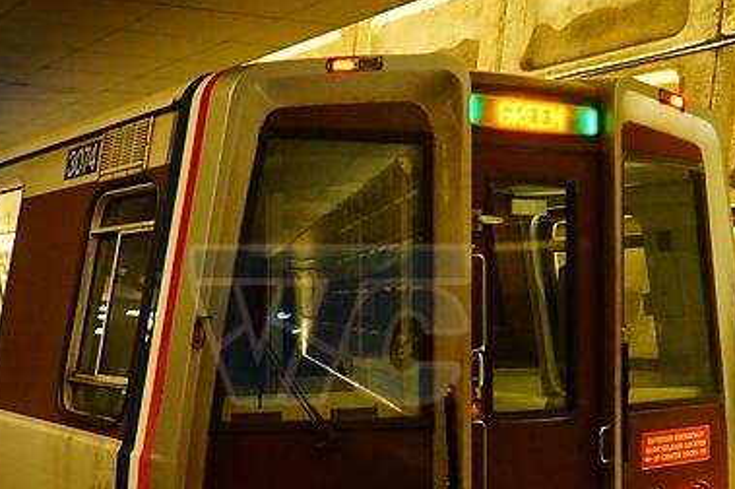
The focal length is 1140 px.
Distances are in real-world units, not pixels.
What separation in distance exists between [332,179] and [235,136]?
37 centimetres

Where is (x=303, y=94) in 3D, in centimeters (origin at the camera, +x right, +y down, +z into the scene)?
(-22, -50, 390)

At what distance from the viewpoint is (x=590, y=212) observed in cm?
430

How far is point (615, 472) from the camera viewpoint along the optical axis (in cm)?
422

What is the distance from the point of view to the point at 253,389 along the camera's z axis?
149 inches

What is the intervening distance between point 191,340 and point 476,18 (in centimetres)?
632

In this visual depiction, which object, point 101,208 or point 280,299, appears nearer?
point 280,299

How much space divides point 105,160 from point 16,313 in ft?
4.02

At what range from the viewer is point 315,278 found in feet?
12.8

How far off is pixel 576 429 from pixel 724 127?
324cm

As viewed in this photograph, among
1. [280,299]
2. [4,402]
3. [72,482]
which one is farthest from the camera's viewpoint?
[4,402]

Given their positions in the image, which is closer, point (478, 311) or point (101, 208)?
point (478, 311)

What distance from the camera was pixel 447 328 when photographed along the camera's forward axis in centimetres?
392

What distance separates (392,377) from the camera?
393 cm

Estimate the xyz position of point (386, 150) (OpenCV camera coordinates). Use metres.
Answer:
(0.06, -0.32, 3.99)

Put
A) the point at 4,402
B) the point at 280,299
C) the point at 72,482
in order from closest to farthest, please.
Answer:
1. the point at 280,299
2. the point at 72,482
3. the point at 4,402

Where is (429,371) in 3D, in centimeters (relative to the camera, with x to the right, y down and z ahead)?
(21, 44, 393)

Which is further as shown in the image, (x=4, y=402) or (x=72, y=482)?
(x=4, y=402)

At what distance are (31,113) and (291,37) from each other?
17.2 ft

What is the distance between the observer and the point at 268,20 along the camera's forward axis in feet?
34.3

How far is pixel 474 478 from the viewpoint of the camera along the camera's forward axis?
396 centimetres

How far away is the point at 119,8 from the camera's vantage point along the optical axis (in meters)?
10.1

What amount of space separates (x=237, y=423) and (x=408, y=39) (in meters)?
7.14
